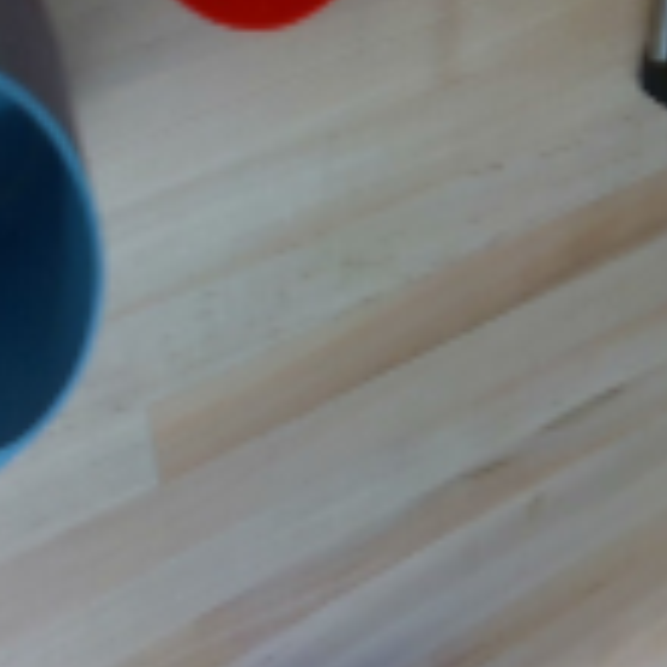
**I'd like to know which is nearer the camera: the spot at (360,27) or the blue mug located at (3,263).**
The blue mug located at (3,263).

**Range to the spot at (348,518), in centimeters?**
41.6 centimeters.

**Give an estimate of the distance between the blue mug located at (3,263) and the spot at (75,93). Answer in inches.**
2.1 inches.

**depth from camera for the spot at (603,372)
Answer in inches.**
18.2 inches.

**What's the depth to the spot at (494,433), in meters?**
0.438 meters.

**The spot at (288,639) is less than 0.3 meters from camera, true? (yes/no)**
No.

